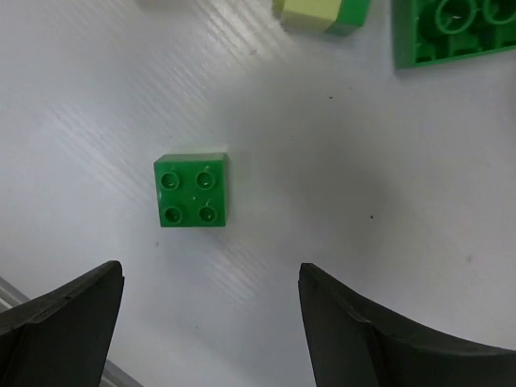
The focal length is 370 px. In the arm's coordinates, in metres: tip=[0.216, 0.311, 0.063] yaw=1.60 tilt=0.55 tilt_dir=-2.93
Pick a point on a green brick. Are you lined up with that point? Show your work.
Green brick: at (191, 180)
Where the gripper would land: (223, 228)
Error right in the image ≈ -0.012 m
Error up in the image ≈ 0.029 m
Image right, in the arm's axes = (cos(yaw), sin(yaw)) = (cos(1.60), sin(1.60)) = (-0.029, 1.000)
Image up, in the arm's axes = (-sin(yaw), cos(yaw)) = (-1.000, -0.029)
Move = error right * image right + error up * image up = -0.012 * (-0.029, 1.000) + 0.029 * (-1.000, -0.029) = (-0.029, -0.013) m
Target = tip + move = (0.216, 0.311) + (-0.029, -0.013) = (0.187, 0.298) m
Length of the move = sqrt((-0.029)^2 + (-0.013)^2) = 0.032 m
Lined up (within 0.02 m)? 0.032 >= 0.02, so no
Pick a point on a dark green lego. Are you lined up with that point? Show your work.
Dark green lego: at (435, 32)
Where the gripper would land: (223, 228)
Error right in the image ≈ 0.084 m
Error up in the image ≈ 0.090 m
Image right, in the arm's axes = (cos(yaw), sin(yaw)) = (cos(1.60), sin(1.60)) = (-0.029, 1.000)
Image up, in the arm's axes = (-sin(yaw), cos(yaw)) = (-1.000, -0.029)
Move = error right * image right + error up * image up = 0.084 * (-0.029, 1.000) + 0.090 * (-1.000, -0.029) = (-0.092, 0.081) m
Target = tip + move = (0.216, 0.311) + (-0.092, 0.081) = (0.124, 0.392) m
Length of the move = sqrt((-0.092)^2 + 0.081^2) = 0.123 m
Lined up (within 0.02 m)? 0.123 >= 0.02, so no
